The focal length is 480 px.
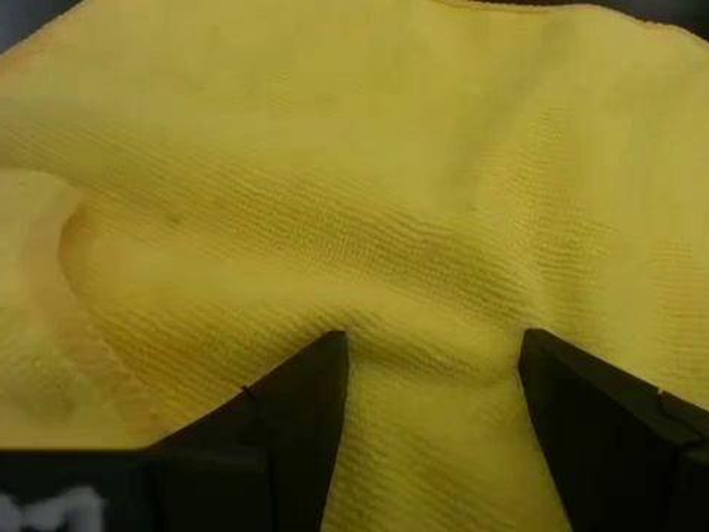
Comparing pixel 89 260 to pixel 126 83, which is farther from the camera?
pixel 126 83

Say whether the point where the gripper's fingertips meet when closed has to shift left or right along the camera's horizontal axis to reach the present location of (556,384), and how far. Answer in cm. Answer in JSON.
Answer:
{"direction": "right", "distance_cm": 1.9}

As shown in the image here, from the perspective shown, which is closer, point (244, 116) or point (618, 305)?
point (618, 305)

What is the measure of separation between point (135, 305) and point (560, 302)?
0.095 metres

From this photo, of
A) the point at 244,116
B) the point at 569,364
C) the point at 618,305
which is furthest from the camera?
the point at 244,116

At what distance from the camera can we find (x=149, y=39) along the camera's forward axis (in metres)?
0.151

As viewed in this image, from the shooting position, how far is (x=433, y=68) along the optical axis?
0.479 feet

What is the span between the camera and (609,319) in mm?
105

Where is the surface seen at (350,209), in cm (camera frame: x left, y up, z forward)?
(0.1, 1.4, 11.6)

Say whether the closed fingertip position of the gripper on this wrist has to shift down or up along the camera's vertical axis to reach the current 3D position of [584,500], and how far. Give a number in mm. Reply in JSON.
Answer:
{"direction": "down", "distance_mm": 20}

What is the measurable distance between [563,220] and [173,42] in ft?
0.415

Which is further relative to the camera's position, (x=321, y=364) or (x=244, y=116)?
(x=244, y=116)

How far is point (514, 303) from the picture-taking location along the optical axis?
0.106m

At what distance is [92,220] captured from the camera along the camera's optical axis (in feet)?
0.407

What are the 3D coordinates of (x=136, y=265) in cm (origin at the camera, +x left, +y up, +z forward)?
(5.1, 0.0, 11.6)

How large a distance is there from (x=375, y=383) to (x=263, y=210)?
0.164 ft

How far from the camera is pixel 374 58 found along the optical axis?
148 mm

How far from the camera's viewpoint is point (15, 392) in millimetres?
102

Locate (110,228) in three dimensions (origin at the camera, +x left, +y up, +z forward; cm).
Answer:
(6.1, 0.9, 12.4)

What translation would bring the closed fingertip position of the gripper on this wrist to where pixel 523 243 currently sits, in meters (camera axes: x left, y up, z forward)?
(-0.023, 0.025, 0.006)

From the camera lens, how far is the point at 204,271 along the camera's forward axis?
0.375ft

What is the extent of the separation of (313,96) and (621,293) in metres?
0.099

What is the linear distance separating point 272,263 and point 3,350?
0.057 m

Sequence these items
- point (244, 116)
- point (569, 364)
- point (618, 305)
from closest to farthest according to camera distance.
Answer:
point (569, 364) → point (618, 305) → point (244, 116)

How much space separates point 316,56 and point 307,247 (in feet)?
0.222

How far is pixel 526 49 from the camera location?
0.146m

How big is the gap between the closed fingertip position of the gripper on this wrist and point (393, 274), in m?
0.020
